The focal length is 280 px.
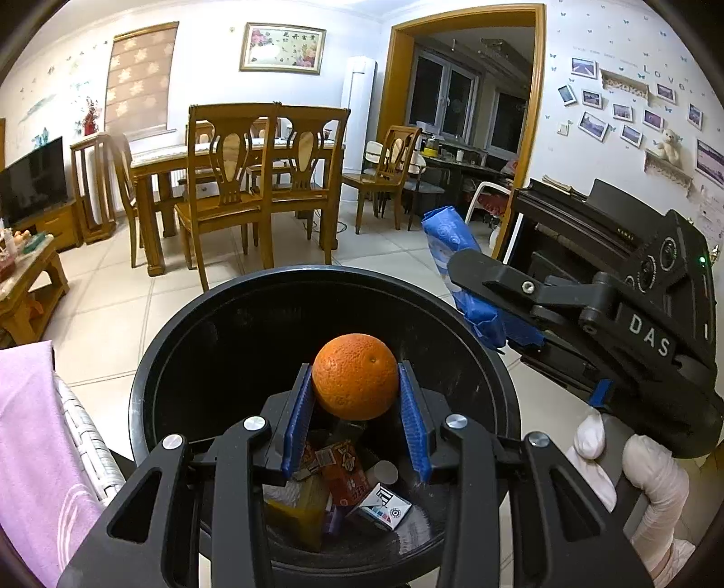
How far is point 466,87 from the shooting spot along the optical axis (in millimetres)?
3746

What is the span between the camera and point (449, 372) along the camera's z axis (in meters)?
0.266

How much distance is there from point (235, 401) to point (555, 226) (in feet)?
5.920

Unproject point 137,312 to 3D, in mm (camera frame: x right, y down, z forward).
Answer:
(-1301, 45, 1298)

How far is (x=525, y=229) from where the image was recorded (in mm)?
1653

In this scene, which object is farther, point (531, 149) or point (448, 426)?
point (531, 149)

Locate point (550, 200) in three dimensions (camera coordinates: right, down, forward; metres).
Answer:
(1.262, -0.678, 1.402)

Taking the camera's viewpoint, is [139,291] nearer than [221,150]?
No

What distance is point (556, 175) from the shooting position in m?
1.616

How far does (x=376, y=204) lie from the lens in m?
3.072

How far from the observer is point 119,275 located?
156.4 centimetres

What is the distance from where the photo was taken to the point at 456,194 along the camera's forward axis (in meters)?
3.141

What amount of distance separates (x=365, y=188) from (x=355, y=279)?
246.6 centimetres

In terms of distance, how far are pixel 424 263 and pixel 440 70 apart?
3.932 meters

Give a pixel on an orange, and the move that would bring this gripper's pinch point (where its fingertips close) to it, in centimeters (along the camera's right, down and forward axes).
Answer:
[355, 376], offset (0.0, -0.6, -2.2)

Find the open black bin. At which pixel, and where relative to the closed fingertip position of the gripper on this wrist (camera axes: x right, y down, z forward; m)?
(254, 290), offset (-0.104, -0.050, 0.143)

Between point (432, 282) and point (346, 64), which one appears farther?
point (346, 64)

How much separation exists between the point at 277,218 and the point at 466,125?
162.28 inches

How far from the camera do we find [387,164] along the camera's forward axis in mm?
2740
